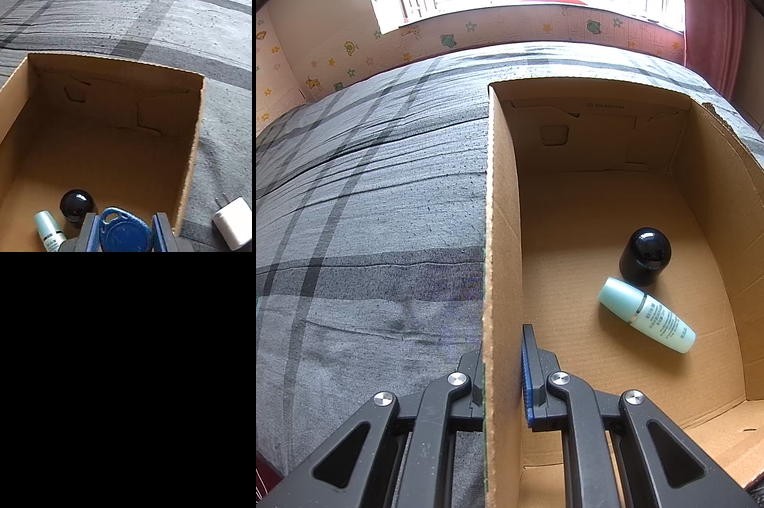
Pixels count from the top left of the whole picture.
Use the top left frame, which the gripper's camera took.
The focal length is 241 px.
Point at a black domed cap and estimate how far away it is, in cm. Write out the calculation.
Pixel: (76, 204)
Edge pixels: (64, 217), (90, 194)
Span in pixels = sqrt((90 - 64)^2 + (217 - 194)^2) = 35 px
Actual span ≈ 3.7 cm
Depth = focal length * actual span / span in pixels = 241 * 3.7 / 35 = 25.5 cm
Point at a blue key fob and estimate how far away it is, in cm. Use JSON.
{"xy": [126, 242], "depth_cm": 11.2}
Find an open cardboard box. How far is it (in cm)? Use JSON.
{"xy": [115, 71], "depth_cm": 25.3}
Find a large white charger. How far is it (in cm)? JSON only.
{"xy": [237, 227], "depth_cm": 24.1}
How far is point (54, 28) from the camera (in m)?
0.482
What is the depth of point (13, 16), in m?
0.529
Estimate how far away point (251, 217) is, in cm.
24.6
